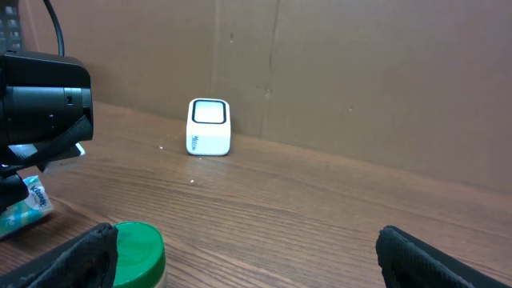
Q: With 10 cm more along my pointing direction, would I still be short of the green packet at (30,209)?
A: yes
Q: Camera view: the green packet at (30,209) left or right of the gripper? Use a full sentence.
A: To center on the green packet at (30,209), the arm must translate left.
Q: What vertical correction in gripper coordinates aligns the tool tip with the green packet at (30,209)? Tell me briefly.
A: Shift 11.8 cm down.
